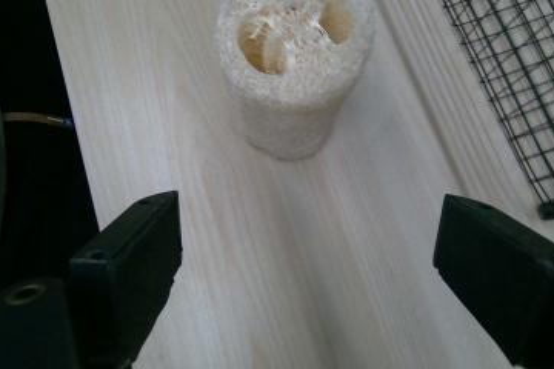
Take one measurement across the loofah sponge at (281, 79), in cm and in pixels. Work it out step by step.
Actual size ≈ 4.9 cm
Edges: (228, 79), (356, 79)
Apparent size = 356 - 228 = 128 px
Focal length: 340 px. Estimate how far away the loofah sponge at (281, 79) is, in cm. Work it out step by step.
Depth = focal length · actual size / apparent size = 340 · 4.9 / 128 = 13.0 cm
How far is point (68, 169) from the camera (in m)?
0.313
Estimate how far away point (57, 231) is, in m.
0.290
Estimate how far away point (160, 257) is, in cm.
8.4
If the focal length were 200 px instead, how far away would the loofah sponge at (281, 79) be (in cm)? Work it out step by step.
Depth = focal length · actual size / apparent size = 200 · 4.9 / 128 = 7.7 cm
